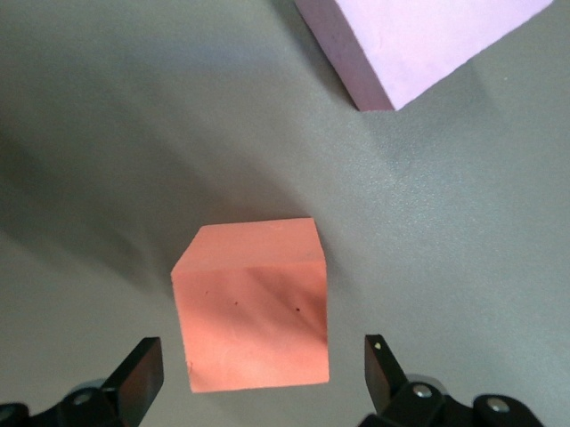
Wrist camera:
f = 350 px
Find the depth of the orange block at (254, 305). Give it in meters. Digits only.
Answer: 0.142
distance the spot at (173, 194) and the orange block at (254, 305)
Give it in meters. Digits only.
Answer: 0.080
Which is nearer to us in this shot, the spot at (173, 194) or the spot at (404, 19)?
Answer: spot at (404, 19)
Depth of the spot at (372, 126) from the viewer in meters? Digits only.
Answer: 0.177
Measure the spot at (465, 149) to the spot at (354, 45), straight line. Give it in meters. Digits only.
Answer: 0.096
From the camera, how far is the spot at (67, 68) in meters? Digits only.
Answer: 0.166
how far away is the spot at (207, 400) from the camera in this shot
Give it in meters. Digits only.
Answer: 0.224
